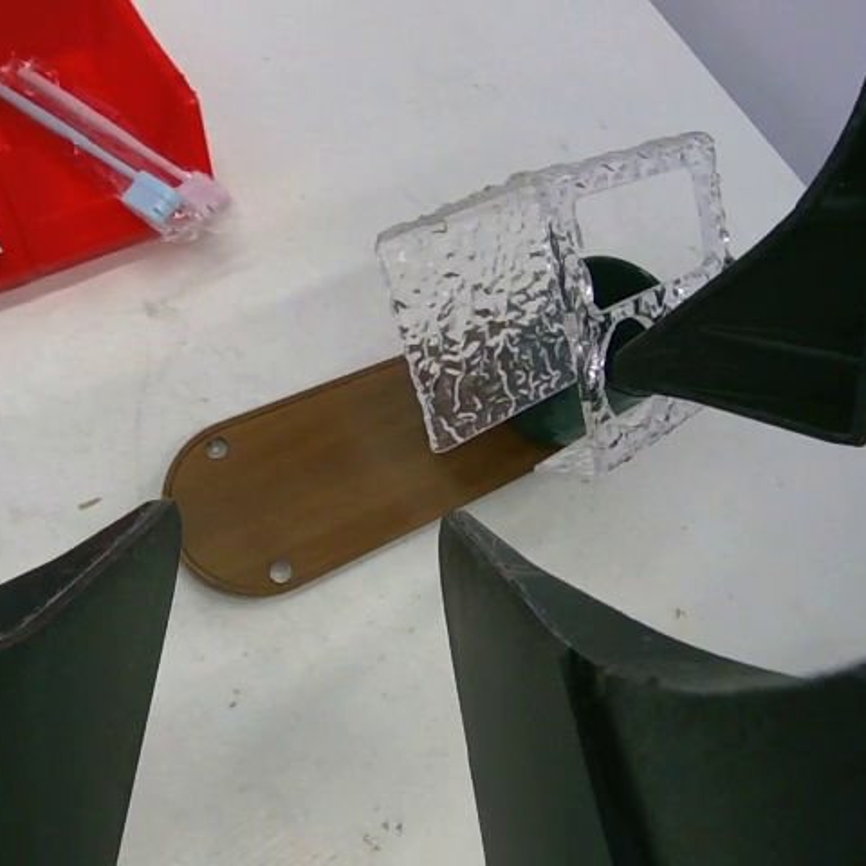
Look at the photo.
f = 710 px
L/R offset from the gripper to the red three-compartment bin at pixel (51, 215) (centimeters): left: 15.3
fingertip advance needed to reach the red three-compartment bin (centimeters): 25.9
